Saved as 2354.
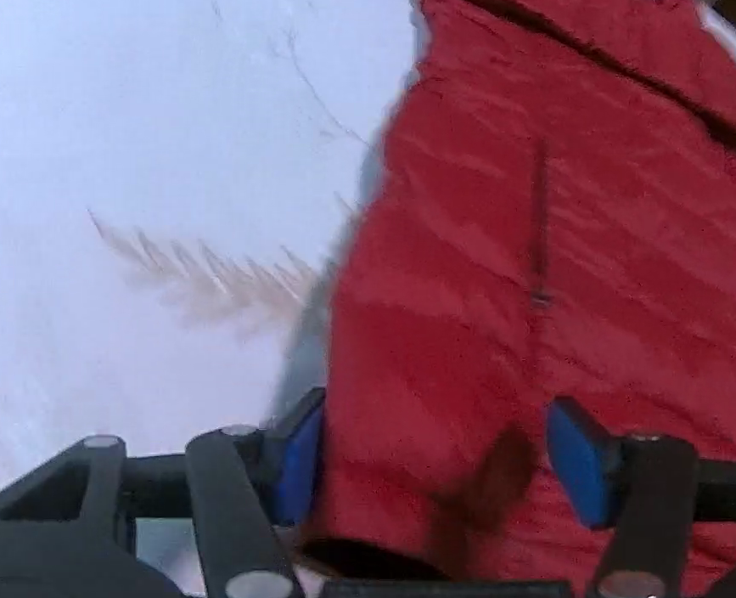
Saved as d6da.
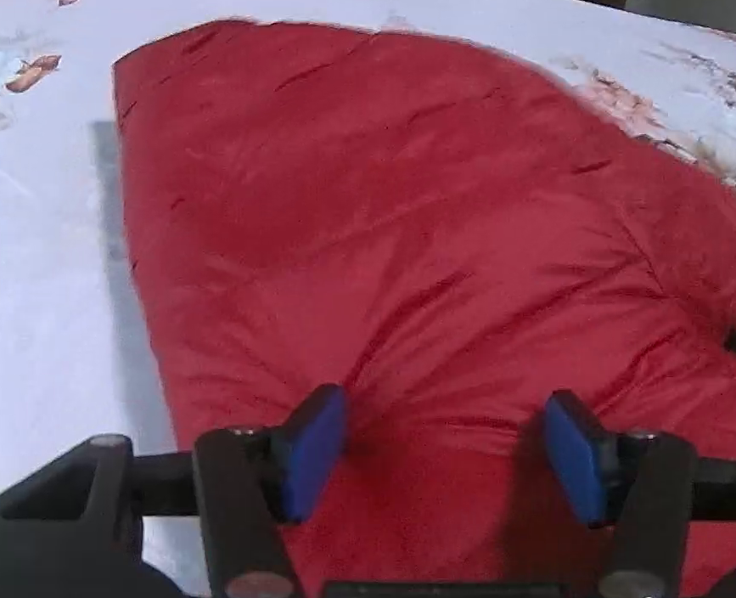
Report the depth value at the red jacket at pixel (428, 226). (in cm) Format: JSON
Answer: {"result_cm": 16.2}
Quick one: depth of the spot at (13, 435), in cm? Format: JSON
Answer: {"result_cm": 18.7}
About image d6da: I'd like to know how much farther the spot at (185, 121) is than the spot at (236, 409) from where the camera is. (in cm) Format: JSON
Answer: {"result_cm": 6.6}
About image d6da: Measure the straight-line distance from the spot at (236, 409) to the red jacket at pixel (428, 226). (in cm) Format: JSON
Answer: {"result_cm": 6.7}
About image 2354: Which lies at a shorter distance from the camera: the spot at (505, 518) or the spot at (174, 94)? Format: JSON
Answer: {"result": "spot at (505, 518)"}
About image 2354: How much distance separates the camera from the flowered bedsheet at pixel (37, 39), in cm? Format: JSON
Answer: {"result_cm": 19.2}
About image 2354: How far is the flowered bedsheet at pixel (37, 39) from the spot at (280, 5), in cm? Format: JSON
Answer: {"result_cm": 11.5}
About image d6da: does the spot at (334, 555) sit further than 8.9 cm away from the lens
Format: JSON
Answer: {"result": true}
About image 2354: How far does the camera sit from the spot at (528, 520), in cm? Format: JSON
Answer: {"result_cm": 15.0}
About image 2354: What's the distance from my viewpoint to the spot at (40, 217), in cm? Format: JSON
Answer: {"result_cm": 16.0}
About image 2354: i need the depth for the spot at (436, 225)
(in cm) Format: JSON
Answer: {"result_cm": 20.4}
